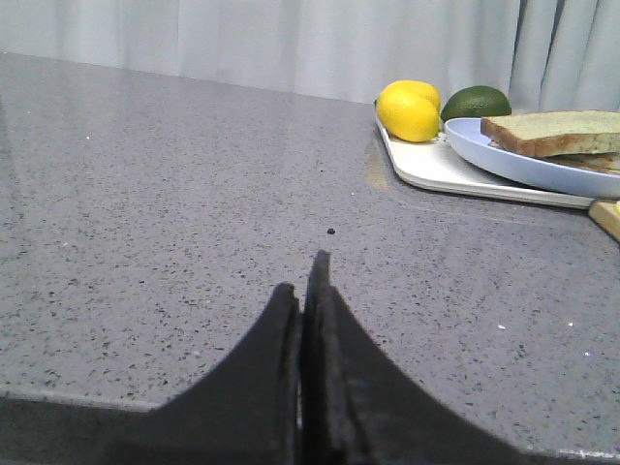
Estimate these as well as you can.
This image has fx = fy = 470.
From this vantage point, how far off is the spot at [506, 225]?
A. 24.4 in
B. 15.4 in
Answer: B
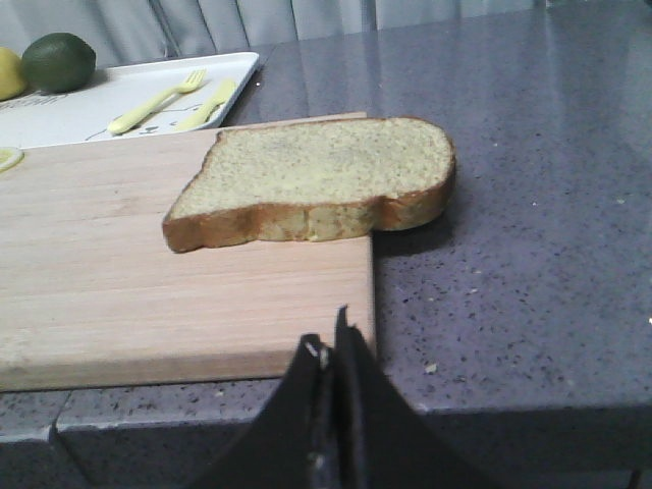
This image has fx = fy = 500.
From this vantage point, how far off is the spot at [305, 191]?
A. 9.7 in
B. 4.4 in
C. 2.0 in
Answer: A
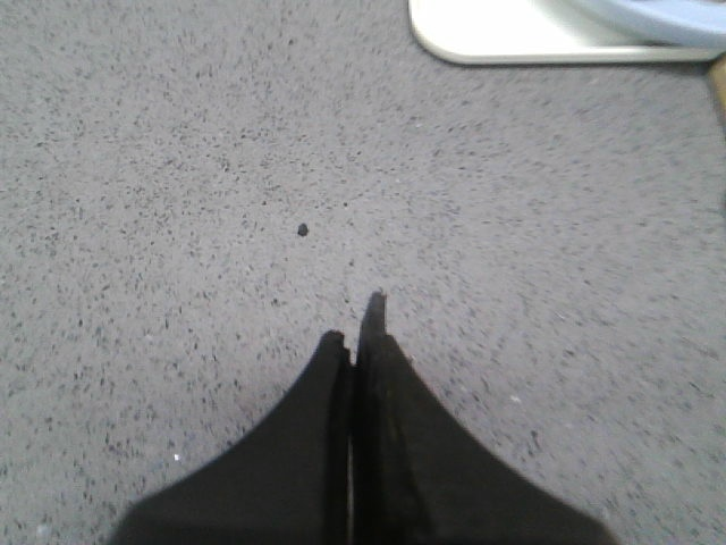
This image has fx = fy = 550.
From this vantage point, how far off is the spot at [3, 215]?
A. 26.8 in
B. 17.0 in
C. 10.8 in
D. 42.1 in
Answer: C
